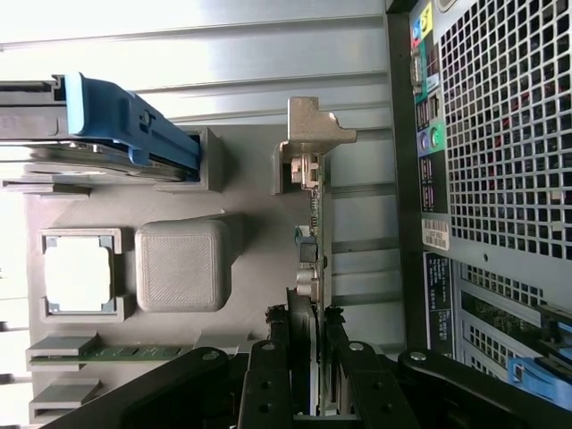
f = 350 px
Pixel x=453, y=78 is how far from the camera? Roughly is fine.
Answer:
The depth is 18 centimetres.
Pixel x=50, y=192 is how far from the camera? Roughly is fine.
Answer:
The depth is 23 centimetres.
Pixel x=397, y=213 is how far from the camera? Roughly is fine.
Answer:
The depth is 24 centimetres.
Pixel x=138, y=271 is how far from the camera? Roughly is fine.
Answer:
The depth is 11 centimetres.
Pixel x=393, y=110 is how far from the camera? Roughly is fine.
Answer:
The depth is 23 centimetres.
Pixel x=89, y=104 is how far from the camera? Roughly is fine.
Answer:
The depth is 9 centimetres.
